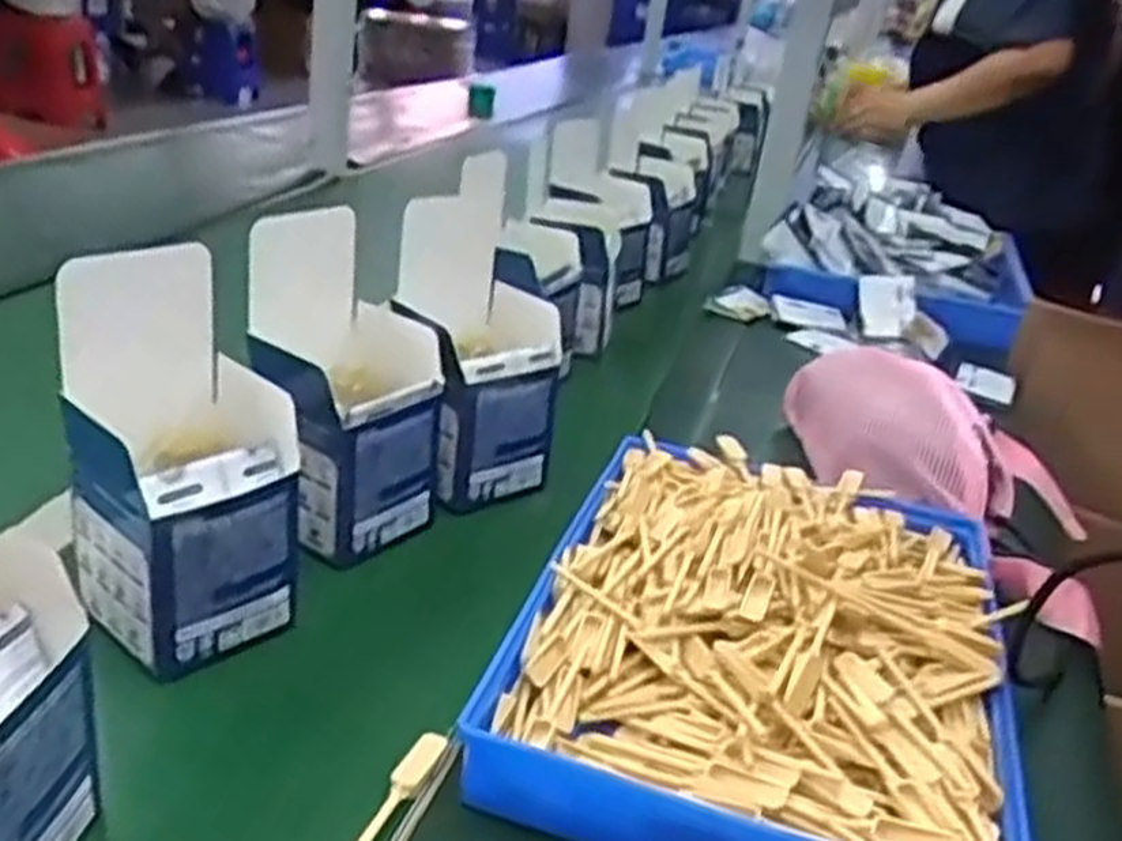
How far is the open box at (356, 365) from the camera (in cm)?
62.0
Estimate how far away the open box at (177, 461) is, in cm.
52.0
